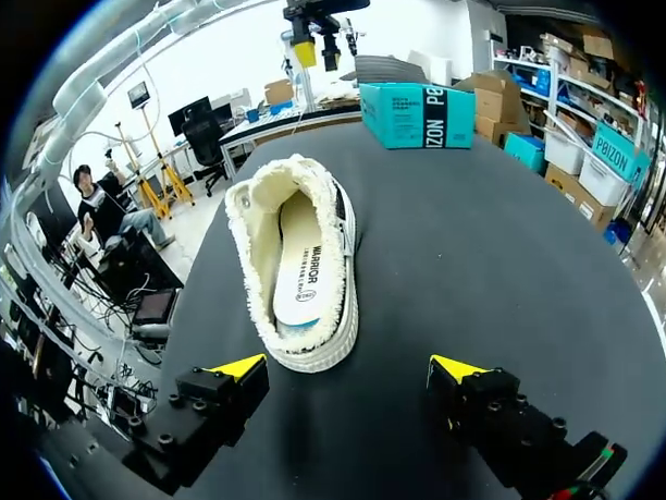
does pixel (336, 77) sit closer to the lens than pixel (378, 110) does
Return a boolean.
False
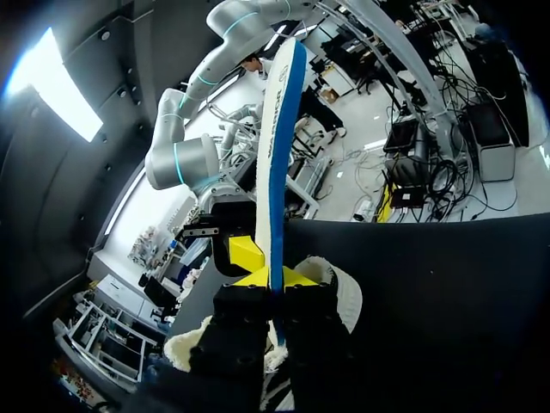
does pixel (381, 115) sit closer to the lens than pixel (366, 199) does
Return a boolean.
False
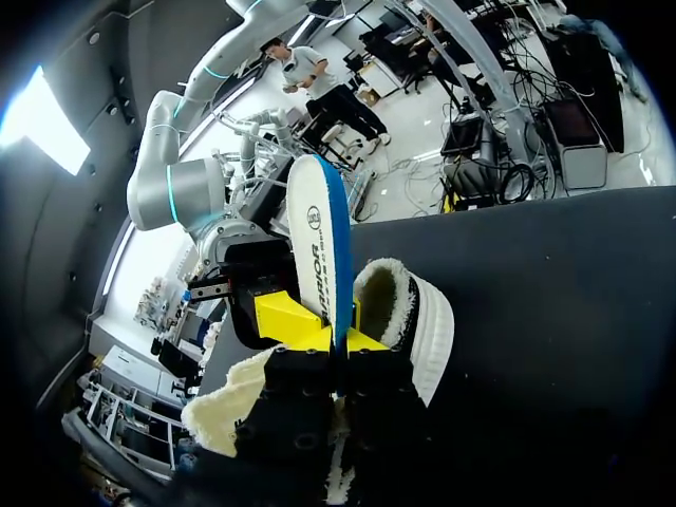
does pixel (293, 117) sit closer to the lens than pixel (476, 132) does
Return a boolean.
False
